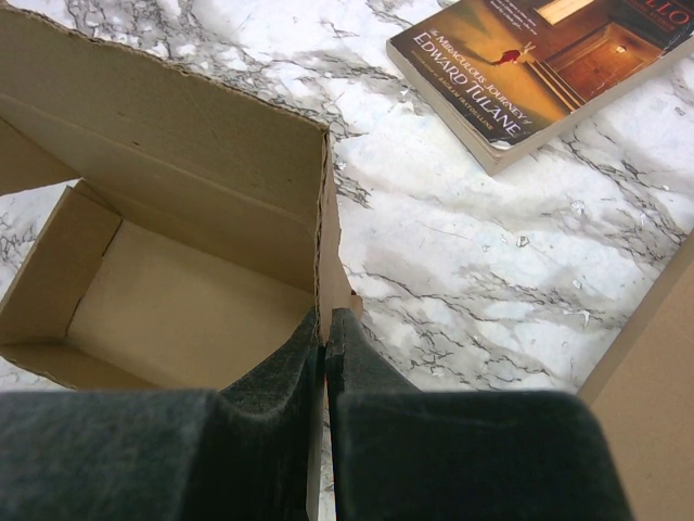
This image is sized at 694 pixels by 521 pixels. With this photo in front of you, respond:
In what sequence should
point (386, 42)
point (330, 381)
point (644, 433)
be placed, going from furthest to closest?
point (386, 42) → point (644, 433) → point (330, 381)

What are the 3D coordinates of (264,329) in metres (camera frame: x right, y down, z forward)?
(-0.053, 0.042, 0.266)

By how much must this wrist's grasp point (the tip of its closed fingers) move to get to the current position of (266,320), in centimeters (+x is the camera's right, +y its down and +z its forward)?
(-4.5, 1.8, 11.9)

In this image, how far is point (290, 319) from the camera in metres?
0.267

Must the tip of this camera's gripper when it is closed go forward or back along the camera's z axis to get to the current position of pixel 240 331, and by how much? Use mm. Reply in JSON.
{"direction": "forward", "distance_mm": 118}

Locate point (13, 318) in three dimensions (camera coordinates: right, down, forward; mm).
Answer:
(-189, 32, 238)

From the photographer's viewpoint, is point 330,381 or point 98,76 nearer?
point 330,381

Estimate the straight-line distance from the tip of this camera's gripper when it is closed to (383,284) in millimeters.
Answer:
126

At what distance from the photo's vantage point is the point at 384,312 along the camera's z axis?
26.7 centimetres

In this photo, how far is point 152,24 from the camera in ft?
1.151

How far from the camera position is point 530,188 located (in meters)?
0.286

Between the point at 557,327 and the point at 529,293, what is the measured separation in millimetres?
26

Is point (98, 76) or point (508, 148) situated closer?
point (98, 76)

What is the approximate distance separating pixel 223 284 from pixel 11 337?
120mm

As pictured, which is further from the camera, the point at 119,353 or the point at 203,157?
the point at 119,353

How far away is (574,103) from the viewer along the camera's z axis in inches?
10.91

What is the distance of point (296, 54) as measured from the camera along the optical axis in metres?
0.332

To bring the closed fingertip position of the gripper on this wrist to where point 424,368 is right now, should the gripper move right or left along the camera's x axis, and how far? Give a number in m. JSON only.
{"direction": "right", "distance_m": 0.052}

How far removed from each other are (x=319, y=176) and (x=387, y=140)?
0.657 ft

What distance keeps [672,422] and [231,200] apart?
0.233m

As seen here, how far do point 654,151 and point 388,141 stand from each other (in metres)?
0.181

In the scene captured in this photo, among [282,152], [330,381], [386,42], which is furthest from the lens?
[386,42]

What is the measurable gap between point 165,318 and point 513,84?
0.278m

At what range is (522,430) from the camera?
32mm

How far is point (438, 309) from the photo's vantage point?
0.265 meters

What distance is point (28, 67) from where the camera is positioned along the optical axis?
12.3cm

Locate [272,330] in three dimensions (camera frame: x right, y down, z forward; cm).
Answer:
(-4.7, 4.2, 26.6)
